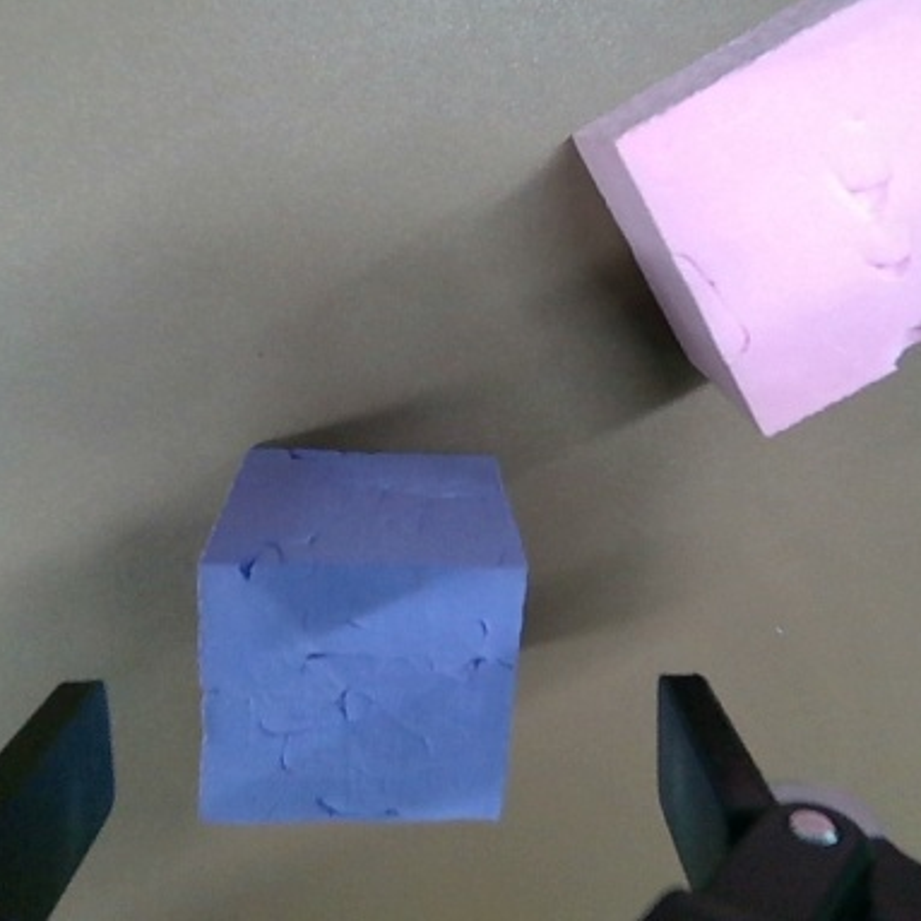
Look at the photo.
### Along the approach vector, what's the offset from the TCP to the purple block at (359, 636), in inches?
0.5in

